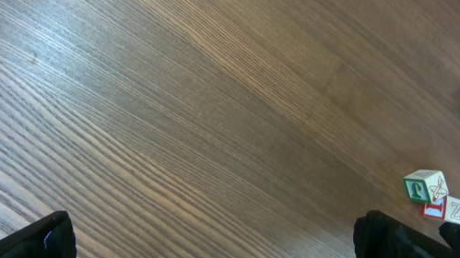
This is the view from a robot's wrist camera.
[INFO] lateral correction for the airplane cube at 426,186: Right.
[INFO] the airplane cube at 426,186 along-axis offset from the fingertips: 20.5 centimetres.
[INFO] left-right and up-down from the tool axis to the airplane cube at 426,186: Right by 24.0 centimetres, then down by 14.7 centimetres.
